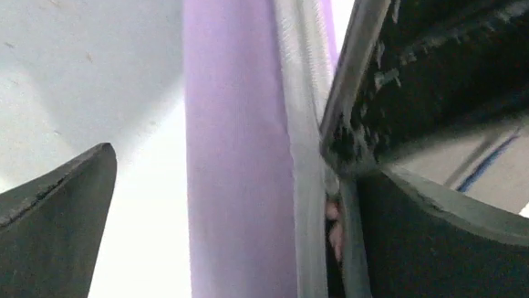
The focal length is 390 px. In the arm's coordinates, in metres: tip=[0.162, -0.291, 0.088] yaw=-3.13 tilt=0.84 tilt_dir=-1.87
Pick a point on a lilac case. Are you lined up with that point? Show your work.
Lilac case: pixel (233, 68)
Going straight down, the gripper lands at: (230, 155)
Gap right in the picture: about -0.001 m
Gap up in the picture: about 0.033 m
Picture right, in the arm's axes = (cos(yaw), sin(yaw)) = (cos(-3.13), sin(-3.13)) = (-1.000, -0.012)
Picture up, in the arm's axes = (-sin(yaw), cos(yaw)) = (0.012, -1.000)
Move = gap right * picture right + gap up * picture up = -0.001 * (-1.000, -0.012) + 0.033 * (0.012, -1.000) = (0.001, -0.033) m
New position = tip + move = (0.162, -0.291) + (0.001, -0.033) = (0.163, -0.324) m
Length of the move = sqrt(0.001^2 + (-0.033)^2) = 0.033 m
Lined up (within 0.02 m)? 0.033 >= 0.02, so no
